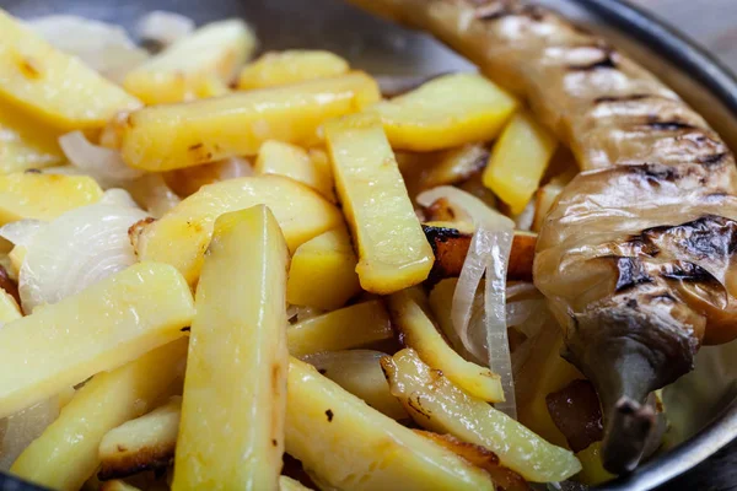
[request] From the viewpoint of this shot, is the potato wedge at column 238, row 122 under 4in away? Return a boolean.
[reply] False
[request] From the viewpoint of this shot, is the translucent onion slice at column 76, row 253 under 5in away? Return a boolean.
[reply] False
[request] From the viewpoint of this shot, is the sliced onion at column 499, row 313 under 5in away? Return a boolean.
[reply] False
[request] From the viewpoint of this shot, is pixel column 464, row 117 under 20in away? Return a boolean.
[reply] True
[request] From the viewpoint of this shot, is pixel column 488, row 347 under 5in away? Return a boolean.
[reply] False
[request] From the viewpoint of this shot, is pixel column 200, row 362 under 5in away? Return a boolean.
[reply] False
